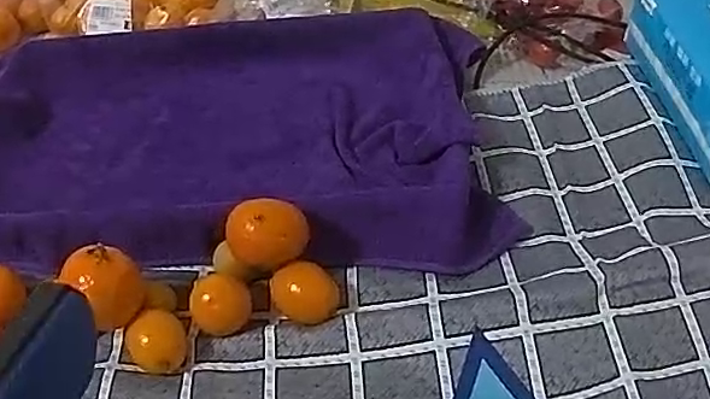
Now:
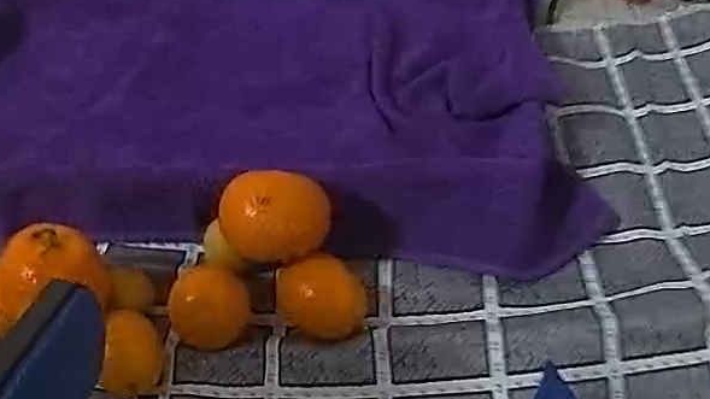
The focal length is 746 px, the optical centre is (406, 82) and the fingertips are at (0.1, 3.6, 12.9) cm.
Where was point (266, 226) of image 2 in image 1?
[261, 240]
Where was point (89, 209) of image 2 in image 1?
[121, 241]
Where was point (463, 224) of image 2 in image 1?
[408, 237]
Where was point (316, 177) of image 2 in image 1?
[296, 203]
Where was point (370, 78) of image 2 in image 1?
[333, 139]
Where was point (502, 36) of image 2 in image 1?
[435, 99]
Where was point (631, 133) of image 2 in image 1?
[541, 167]
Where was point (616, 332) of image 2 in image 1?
[526, 304]
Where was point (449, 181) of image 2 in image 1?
[396, 206]
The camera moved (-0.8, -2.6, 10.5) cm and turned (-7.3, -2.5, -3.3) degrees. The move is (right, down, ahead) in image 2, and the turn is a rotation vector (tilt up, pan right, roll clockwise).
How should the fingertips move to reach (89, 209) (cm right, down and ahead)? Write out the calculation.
Match in image 1: (121, 241)
Lens distortion: noticeable, but triangulation still works here
Without the rotation = (121, 241) rotated by (7.3, 2.5, 3.3) degrees = (157, 127)
Parallax in y = 127 - 209 = -82 px
Pixels from centre = 127 - 82 = 45 px
Depth = (focal length * move down - pixels from centre * move ahead) / parallax = (746 * (-2.6) - 45 * 10.5) / (-82) = (-1939.6 - 472.5) / (-82) = -2412.1 / (-82) = 29.4 cm
Right of the camera ~ -13.5 cm
Down from the camera ~ 5.4 cm
Offset = (right, down, depth) - fingertips = (-13.5, 5.4, 29.4) - (0.1, 3.6, 12.9) = (-13.6, 1.8, 16.5) cm
Is that point where the fingertips would close? no
